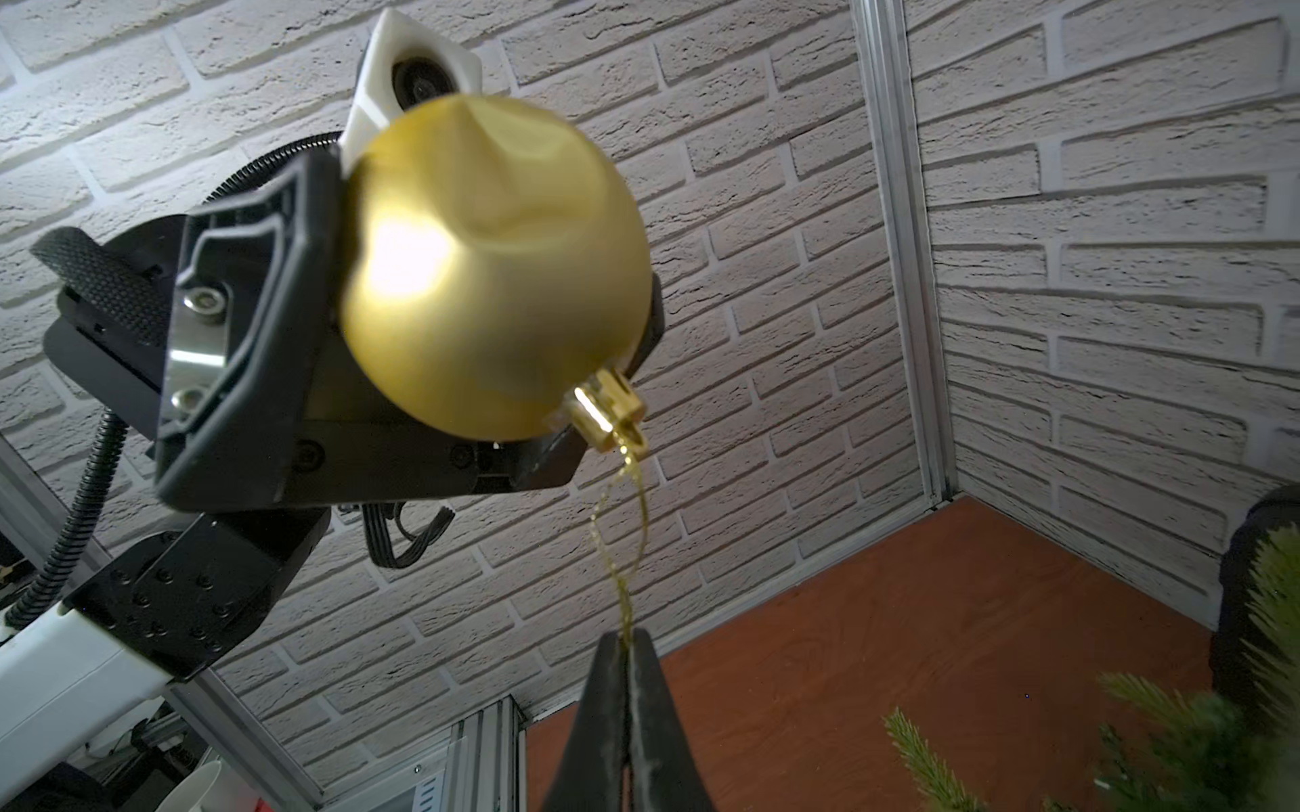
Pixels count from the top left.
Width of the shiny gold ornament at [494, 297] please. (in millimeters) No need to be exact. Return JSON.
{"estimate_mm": 53}
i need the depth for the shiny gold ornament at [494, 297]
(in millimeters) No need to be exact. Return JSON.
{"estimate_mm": 73}
